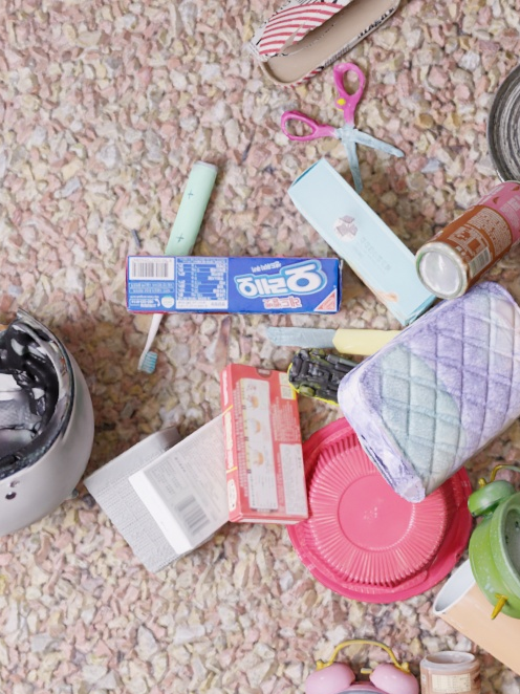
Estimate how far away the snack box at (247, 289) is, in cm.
94.2
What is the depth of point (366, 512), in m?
0.908
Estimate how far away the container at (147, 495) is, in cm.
94.5
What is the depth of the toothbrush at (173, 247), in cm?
97.8
